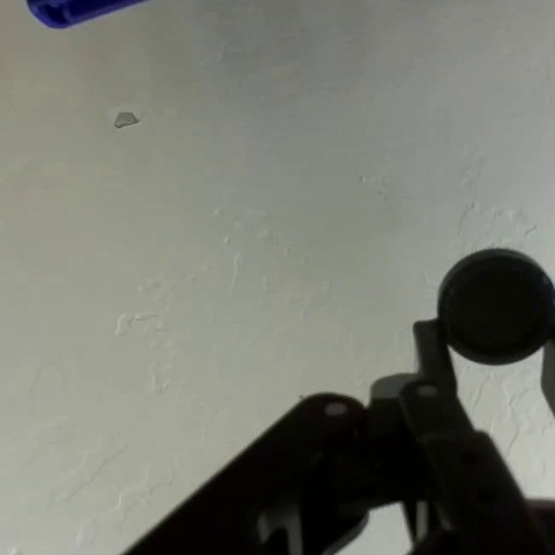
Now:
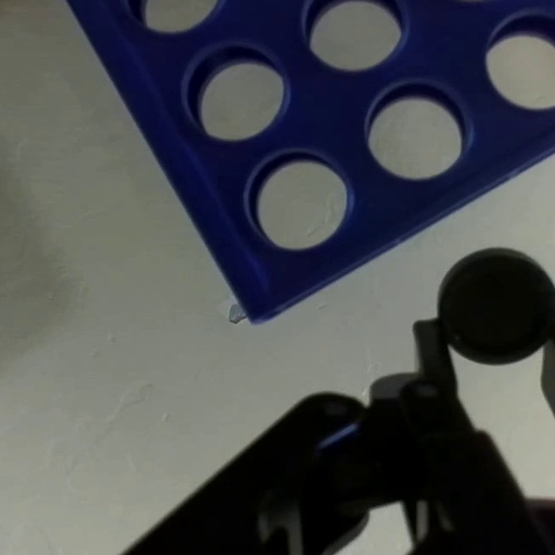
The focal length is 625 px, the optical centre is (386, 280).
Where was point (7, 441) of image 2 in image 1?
out of view
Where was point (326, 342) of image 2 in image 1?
[192, 165]
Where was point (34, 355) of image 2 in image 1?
out of view
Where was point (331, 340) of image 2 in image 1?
[197, 164]
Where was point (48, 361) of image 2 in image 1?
out of view
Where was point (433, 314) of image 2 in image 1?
[292, 162]
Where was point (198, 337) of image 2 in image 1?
[83, 137]
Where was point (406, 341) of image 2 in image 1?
[262, 179]
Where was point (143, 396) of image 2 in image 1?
[25, 175]
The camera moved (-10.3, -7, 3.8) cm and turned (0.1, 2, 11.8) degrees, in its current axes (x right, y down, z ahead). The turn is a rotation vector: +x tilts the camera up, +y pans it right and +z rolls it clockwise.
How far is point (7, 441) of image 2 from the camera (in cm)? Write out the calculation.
In image 1: out of view, so can't triangulate
Estimated depth ≈ 29.7 cm
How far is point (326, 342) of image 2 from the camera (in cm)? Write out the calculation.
In image 1: (192, 165)
Lens distortion: small
With the camera's turn undone = (192, 165) rotated by (-0.1, -2, -11.8) degrees = (148, 210)
Parallax in x = 148 − 326 = -178 px
Pixels from centre = 148 − 386 = -238 px
Depth = (focal length × move right − pixels from centre × move ahead) ÷ parallax = (625 × (-10.3) − (-238) × 3.8) ÷ (-178) = (-6437.5 − (-904.4)) ÷ (-178) = -5533.1 ÷ (-178) = 31.1 cm
